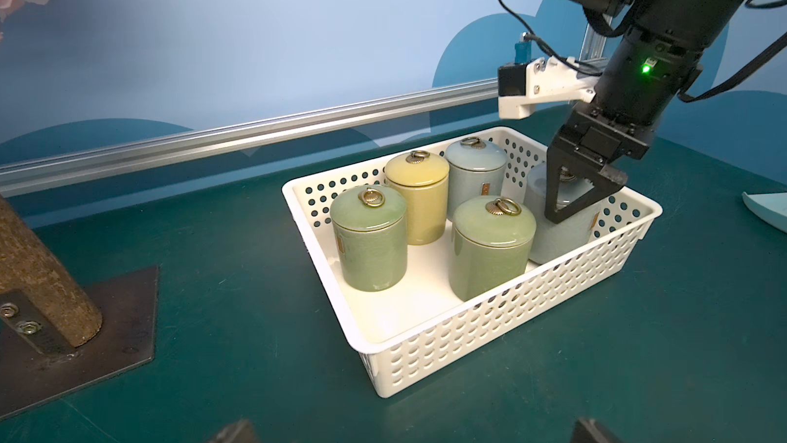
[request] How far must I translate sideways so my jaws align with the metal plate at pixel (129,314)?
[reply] Left: 28.9cm
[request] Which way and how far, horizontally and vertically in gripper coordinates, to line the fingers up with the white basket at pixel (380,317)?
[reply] Left: 3.5cm / down: 12.5cm
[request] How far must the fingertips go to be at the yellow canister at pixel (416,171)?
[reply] 29.4cm
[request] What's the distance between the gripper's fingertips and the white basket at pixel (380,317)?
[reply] 23.2cm
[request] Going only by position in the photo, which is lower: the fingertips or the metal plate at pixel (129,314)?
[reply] The fingertips
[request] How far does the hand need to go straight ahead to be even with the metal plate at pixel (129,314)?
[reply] 20.1cm
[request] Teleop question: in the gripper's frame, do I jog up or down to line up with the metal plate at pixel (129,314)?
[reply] Down
